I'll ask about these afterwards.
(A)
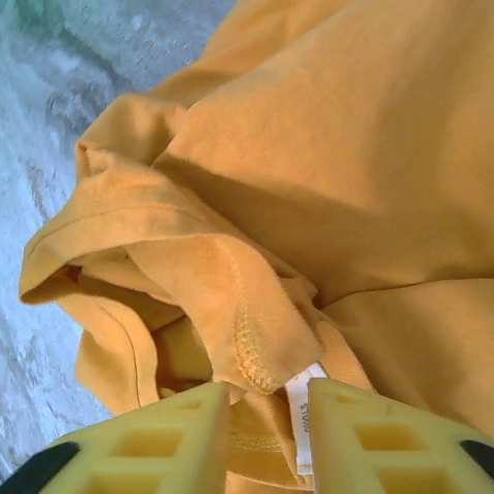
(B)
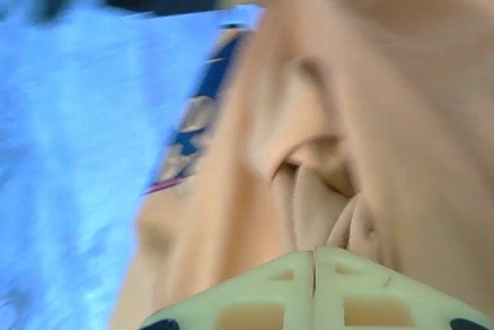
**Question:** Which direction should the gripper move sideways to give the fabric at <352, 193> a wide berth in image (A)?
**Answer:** left

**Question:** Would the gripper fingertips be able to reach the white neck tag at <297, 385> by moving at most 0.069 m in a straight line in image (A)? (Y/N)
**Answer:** Y

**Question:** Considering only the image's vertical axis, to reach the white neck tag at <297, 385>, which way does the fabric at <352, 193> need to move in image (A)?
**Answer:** down

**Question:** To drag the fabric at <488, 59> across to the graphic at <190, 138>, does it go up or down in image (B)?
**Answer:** down

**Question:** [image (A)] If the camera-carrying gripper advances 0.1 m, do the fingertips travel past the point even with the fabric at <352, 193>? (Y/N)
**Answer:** Y

